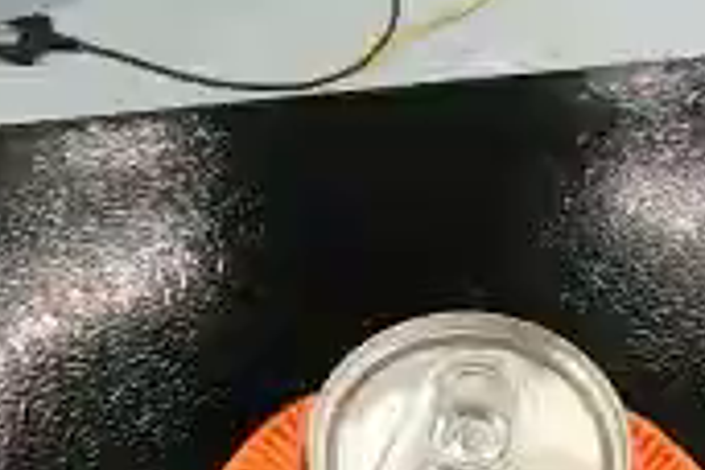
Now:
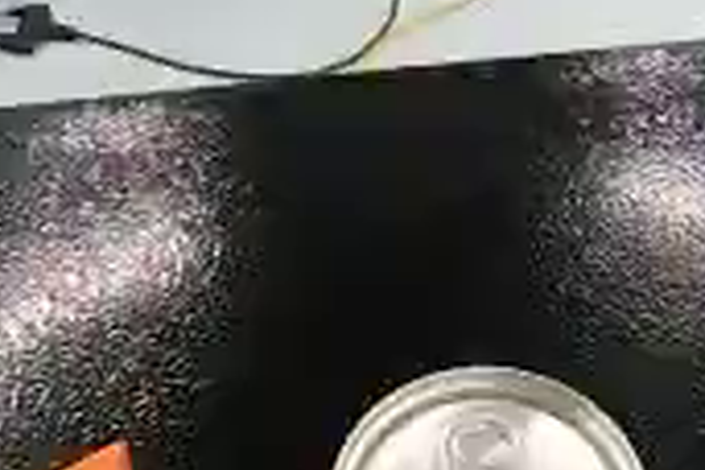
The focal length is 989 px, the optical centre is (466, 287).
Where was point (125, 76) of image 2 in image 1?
[127, 88]
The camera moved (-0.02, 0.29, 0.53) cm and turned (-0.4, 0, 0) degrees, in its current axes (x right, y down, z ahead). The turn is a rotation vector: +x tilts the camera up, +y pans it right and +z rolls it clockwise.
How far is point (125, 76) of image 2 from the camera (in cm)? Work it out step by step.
Match in image 1: (127, 88)
Lens distortion: small
Without the rotation = (127, 88) rotated by (0.4, 0, 0) degrees = (127, 81)
Disparity in y = 81 - 76 = 5 px, too small to triangulate
Depth: about 158.0 cm
